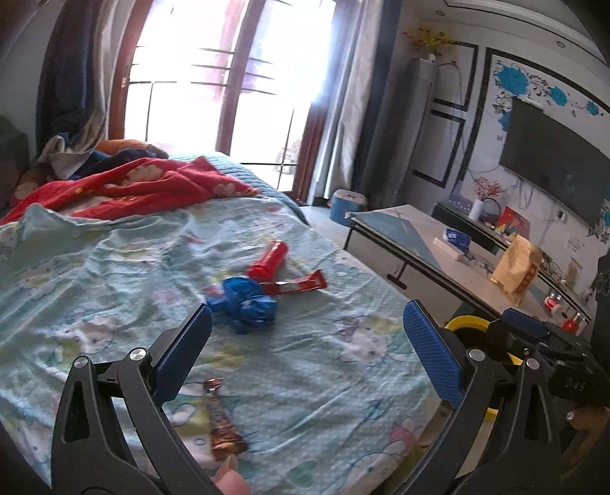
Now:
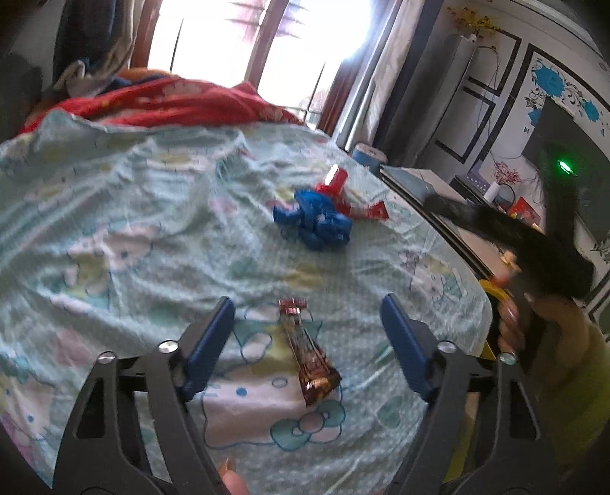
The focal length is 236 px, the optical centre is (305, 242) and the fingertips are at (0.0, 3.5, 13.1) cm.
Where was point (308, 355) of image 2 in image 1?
[217, 424]
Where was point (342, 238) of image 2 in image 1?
[264, 321]
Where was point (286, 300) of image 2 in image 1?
[207, 380]
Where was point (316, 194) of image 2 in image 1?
[244, 279]
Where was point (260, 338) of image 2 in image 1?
[186, 408]
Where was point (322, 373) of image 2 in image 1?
[230, 438]
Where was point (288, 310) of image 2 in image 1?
[206, 388]
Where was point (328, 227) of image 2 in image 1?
[249, 313]
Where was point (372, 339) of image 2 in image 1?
[288, 410]
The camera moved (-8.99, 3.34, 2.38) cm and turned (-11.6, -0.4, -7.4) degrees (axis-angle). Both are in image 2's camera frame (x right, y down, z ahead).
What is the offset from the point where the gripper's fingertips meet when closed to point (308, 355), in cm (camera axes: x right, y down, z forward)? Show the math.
Match in image 1: (217, 424)
Lens distortion: too large to triangulate
Depth ≈ 14.6 cm
Right of the camera ≈ 0.2 cm
Down from the camera ≈ 7.6 cm
From the fingertips = (right, down, depth) − fingertips = (0.2, 7.6, 14.6) − (0.0, 3.5, 13.1) = (0.2, 4.1, 1.5) cm
Between the fingers? no
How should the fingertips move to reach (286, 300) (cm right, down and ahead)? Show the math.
Match in image 1: (207, 380)
Lens distortion: too large to triangulate
Depth ≈ 18.6 cm
Right of the camera ≈ -1.6 cm
Down from the camera ≈ 4.7 cm
From the fingertips = (right, down, depth) − fingertips = (-1.6, 4.7, 18.6) − (0.0, 3.5, 13.1) = (-1.6, 1.2, 5.5) cm
Between the fingers? no
